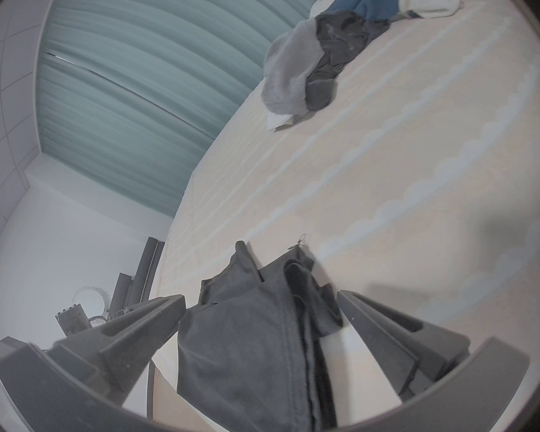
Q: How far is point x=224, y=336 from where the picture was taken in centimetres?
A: 16.1
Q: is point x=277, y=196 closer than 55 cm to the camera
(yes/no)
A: Yes
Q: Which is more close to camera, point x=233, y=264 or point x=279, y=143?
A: point x=233, y=264
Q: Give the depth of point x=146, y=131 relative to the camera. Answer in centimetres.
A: 134.1
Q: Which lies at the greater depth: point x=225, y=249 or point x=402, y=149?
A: point x=225, y=249
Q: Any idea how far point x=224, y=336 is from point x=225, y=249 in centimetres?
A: 16.0
